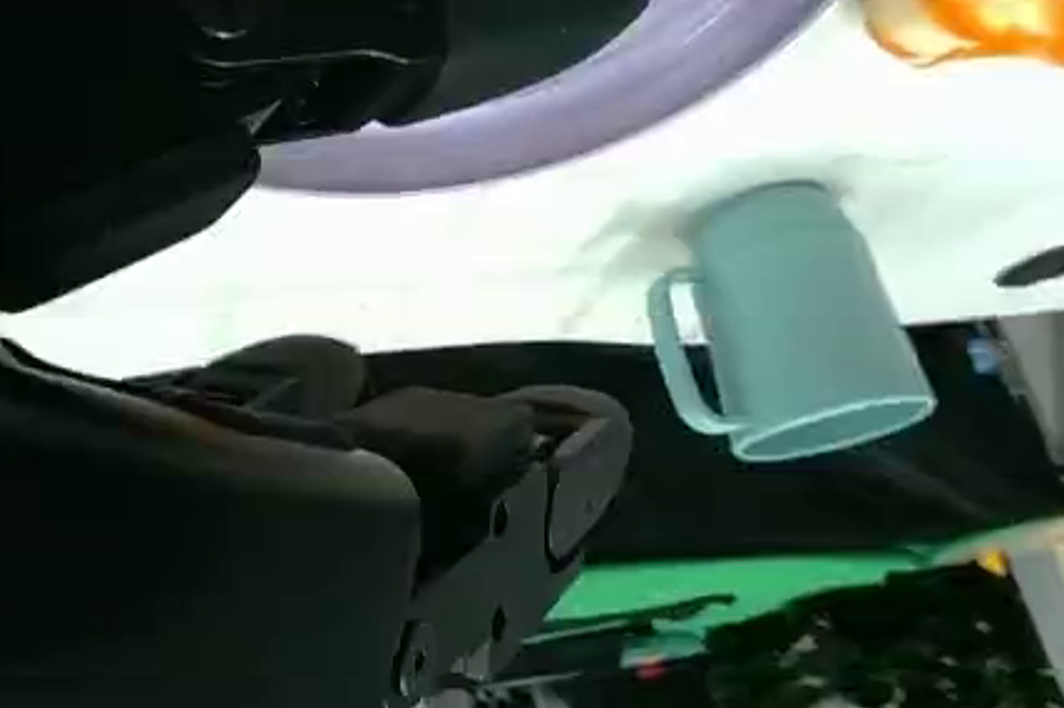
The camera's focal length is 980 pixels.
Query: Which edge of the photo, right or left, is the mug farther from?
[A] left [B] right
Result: [A] left
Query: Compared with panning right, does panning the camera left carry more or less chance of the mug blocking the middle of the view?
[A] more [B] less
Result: [B] less
